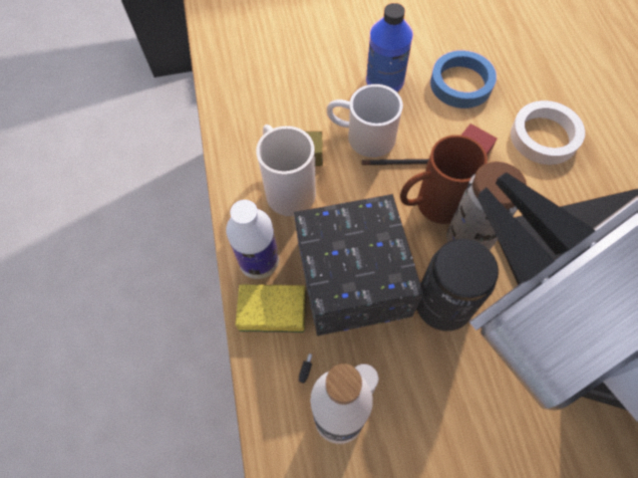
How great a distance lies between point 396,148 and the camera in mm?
792

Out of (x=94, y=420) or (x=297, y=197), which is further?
(x=94, y=420)

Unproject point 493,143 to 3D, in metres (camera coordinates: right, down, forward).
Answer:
(0.261, -0.142, 0.767)

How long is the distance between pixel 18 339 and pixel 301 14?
128.7 centimetres

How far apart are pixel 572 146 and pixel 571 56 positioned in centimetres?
21.0

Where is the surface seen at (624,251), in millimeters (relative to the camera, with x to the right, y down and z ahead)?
(174, 7, 293)

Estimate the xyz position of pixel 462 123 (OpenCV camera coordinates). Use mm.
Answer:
(225, -181, 811)

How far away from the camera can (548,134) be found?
798 mm

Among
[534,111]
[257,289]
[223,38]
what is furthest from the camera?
[223,38]

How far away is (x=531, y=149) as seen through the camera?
761 mm

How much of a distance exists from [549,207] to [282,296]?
40.8 cm

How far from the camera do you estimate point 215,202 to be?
0.757m

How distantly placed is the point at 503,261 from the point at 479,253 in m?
0.155

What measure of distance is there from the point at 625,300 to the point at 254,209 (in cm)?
39.4

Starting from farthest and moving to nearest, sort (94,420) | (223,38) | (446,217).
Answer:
1. (94,420)
2. (223,38)
3. (446,217)

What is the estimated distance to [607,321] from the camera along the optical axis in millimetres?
291

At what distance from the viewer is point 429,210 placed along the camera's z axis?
0.719 meters

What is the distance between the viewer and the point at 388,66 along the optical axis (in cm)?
78.2

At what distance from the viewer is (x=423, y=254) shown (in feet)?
2.345

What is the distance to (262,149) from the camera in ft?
2.233

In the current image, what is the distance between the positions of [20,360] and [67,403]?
206 millimetres

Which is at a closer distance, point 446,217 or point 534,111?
point 446,217

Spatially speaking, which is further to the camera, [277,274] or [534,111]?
[534,111]
